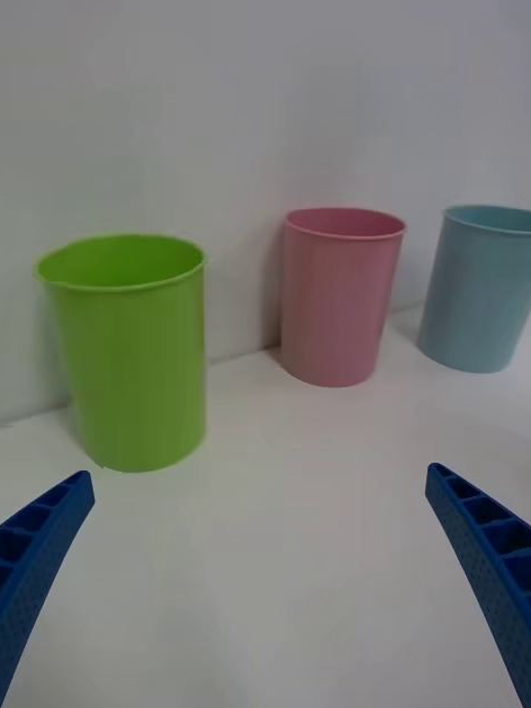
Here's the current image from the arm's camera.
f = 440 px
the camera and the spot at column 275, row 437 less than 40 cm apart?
no
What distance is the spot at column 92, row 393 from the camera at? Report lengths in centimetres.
43.3 cm
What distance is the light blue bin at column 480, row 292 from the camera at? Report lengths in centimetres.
62.0 cm
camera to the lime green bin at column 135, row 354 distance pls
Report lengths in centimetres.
40.7 cm
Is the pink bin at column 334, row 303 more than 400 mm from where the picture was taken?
yes
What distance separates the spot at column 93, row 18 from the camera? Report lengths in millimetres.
425 mm
